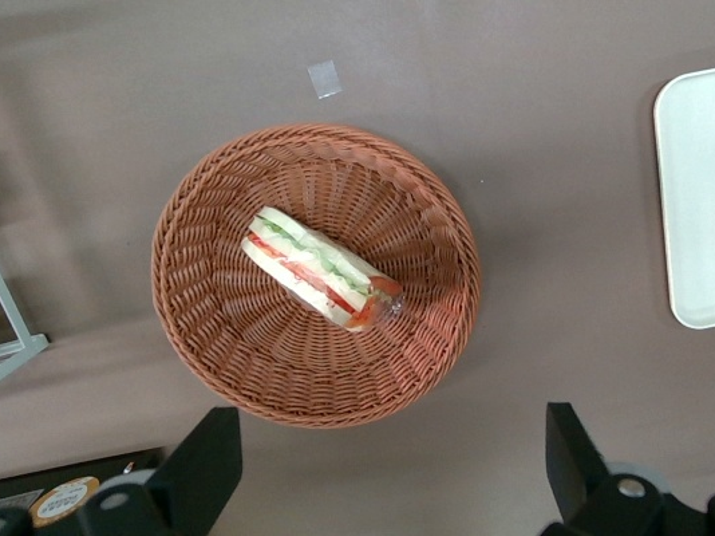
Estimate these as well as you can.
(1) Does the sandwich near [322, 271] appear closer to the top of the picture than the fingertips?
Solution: yes
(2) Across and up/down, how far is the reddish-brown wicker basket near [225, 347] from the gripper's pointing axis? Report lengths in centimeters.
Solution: left 18.7; down 12.9
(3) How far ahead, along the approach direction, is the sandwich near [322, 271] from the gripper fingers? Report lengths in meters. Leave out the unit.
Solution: 0.258
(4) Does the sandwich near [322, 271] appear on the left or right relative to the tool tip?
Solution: left
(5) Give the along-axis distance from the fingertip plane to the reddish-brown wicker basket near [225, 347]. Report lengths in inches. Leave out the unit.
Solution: 13.1
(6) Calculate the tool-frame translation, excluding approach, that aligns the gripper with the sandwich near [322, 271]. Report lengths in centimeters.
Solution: left 7.3; down 3.1
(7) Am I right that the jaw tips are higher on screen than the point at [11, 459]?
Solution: yes
